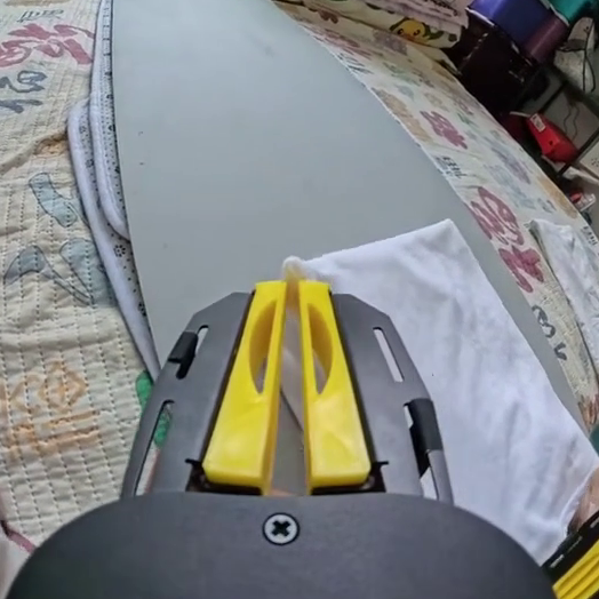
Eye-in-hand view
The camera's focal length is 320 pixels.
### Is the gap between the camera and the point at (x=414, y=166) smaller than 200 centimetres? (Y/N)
Y.

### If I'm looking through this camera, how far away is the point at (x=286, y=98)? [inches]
Approximately 26.0 inches.

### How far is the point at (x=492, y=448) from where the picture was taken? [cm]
Approximately 37.7 centimetres.

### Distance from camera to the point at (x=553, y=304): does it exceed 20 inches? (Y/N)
Y.

